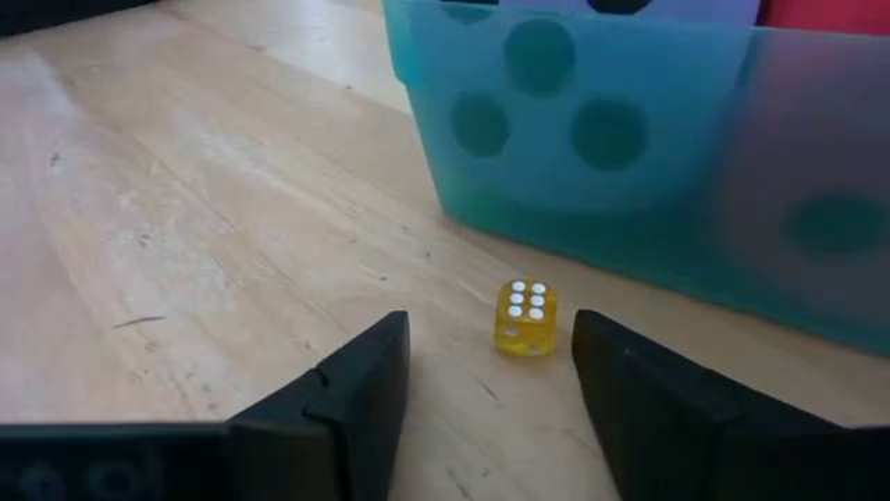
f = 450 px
How wide is the tiny yellow die near (527, 319), so I know how far to open the claw, in centimeters? Leave out the unit. Answer: 1.3
Need depth of the tiny yellow die near (527, 319) from the camera. Report lengths in centimeters. Leave out the unit. Answer: 10.1
